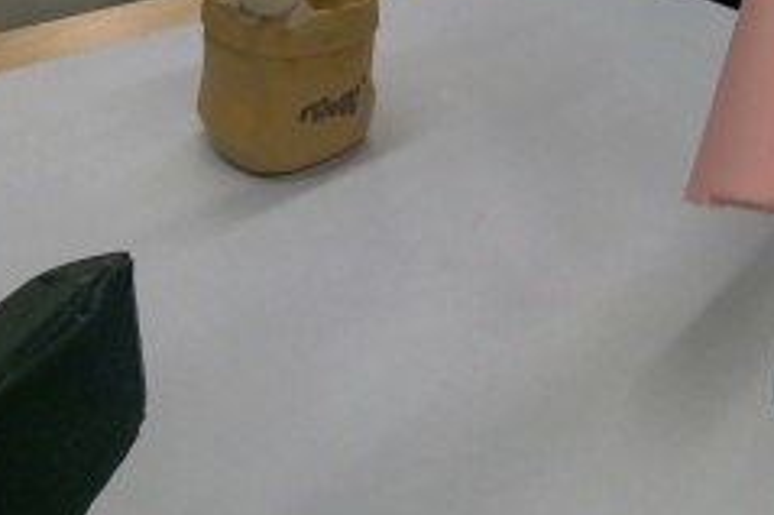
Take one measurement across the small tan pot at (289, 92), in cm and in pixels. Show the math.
Actual size ≈ 7.4 cm
Edge pixels: (206, 63), (371, 68)
Size in the image = √((371 − 206)² + (68 − 63)²) = 165 px
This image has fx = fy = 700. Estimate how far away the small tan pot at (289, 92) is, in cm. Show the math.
Distance = focal length × actual size ÷ size in the image = 700 × 7.4 ÷ 165 = 31.4 cm
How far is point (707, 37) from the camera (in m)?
0.502
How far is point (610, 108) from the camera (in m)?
0.408
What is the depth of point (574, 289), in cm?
28.7
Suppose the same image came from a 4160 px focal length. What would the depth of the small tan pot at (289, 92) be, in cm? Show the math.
Distance = focal length × actual size ÷ size in the image = 4160 × 7.4 ÷ 165 = 186.6 cm
